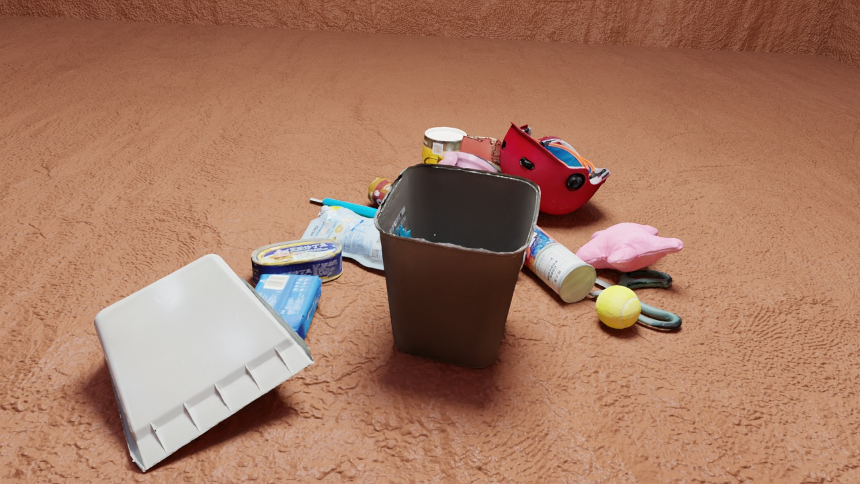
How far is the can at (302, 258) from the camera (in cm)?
100.7
